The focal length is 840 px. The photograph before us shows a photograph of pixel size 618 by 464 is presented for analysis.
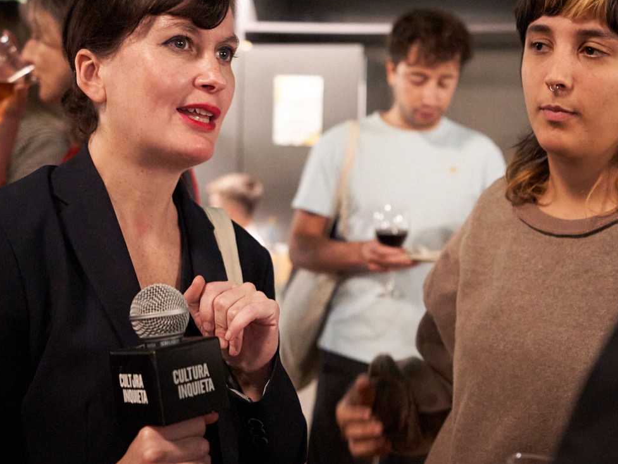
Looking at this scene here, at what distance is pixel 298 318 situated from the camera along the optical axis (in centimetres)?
293

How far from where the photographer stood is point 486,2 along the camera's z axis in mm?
4621

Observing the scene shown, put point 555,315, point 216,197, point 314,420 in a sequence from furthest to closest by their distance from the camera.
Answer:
1. point 216,197
2. point 314,420
3. point 555,315

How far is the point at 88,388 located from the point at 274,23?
395 centimetres

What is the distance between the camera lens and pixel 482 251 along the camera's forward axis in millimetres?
1601

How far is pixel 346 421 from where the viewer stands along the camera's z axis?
1.82 metres

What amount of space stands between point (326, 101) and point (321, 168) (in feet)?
6.39

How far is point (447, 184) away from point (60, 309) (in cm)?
185

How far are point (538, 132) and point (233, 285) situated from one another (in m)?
0.61

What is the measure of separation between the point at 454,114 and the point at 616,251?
10.3 feet

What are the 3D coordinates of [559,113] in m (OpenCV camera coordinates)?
(0.44, -0.21, 1.45)

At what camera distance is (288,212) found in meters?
4.97

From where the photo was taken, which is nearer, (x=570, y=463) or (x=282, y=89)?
(x=570, y=463)

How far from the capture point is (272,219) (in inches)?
197

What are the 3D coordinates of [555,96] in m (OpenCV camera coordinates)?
(0.43, -0.24, 1.44)

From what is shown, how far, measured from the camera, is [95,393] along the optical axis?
4.38ft

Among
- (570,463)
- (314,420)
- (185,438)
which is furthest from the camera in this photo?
(314,420)

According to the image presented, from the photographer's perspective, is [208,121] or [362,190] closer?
[208,121]

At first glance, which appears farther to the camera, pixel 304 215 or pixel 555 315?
pixel 304 215

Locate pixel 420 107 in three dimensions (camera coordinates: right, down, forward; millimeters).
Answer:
(403, -450, 2988)

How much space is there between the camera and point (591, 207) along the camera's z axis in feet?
4.89

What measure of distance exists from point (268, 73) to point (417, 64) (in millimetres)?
2052

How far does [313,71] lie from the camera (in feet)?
15.9
